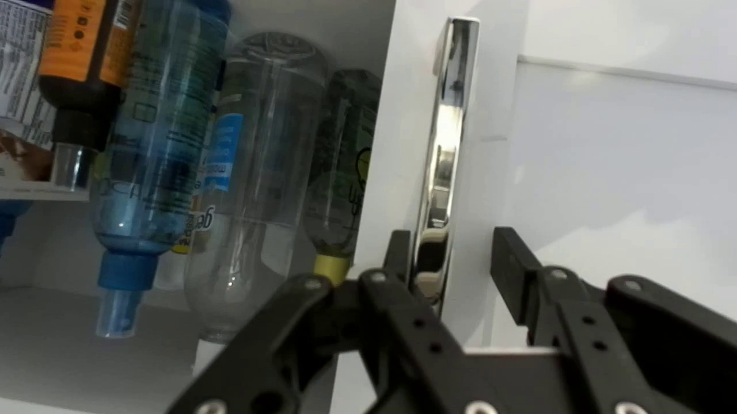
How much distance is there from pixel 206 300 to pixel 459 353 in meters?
0.226

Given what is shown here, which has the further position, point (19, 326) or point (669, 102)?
point (19, 326)

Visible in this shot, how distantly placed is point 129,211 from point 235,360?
0.569 feet

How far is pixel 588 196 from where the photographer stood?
0.180m

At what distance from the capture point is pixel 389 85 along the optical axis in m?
0.183

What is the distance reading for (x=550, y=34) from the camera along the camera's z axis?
0.605 ft

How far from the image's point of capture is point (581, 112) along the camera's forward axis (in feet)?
0.600

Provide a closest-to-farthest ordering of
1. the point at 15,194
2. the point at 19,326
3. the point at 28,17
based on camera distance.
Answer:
the point at 28,17
the point at 19,326
the point at 15,194

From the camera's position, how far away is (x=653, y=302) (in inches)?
4.32

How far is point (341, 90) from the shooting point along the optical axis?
1.035ft

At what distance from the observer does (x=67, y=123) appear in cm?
23.6

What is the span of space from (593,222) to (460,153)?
7.0cm

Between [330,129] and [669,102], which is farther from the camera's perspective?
[330,129]

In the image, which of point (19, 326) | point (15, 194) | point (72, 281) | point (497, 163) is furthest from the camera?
point (72, 281)

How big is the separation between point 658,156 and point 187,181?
0.793 feet

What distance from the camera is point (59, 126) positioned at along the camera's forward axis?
237mm

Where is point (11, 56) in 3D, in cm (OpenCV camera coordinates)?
(-23.6, -9.9, 27.7)

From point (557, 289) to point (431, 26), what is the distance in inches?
4.95

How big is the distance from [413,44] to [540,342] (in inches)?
5.19

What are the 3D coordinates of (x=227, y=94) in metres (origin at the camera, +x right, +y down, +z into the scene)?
(-0.095, -0.074, 0.278)

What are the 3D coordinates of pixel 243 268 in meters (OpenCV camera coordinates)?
(-0.083, 0.039, 0.275)

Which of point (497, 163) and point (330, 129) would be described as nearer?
point (497, 163)

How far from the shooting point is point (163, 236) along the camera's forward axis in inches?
9.32
